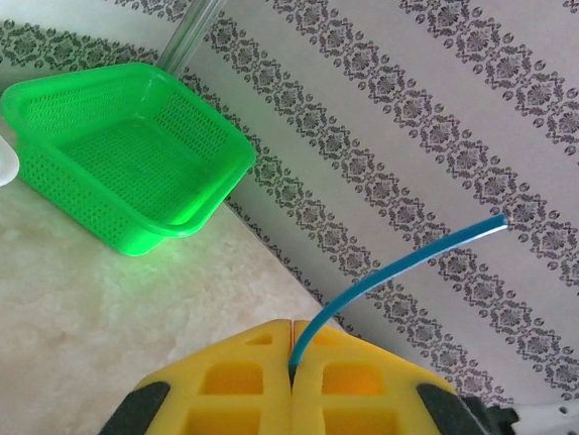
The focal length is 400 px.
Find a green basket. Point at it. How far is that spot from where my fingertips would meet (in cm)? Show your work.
Where the fingertips would meet: at (292, 340), depth ≈ 9.4 cm
Green basket: at (119, 144), depth ≈ 64.6 cm
Ahead = object depth − fingertip depth = 64.6 − 9.4 = 55.2 cm
Right of the fingertips ≈ -27.8 cm
Down from the fingertips ≈ -11.8 cm
Straight-line distance = √(ahead² + right² + down²) = √(55.2² + (-27.8)² + (-11.8)²) = 62.9 cm
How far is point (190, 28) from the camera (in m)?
0.756
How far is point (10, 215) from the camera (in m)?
0.438
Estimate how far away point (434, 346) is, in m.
0.708
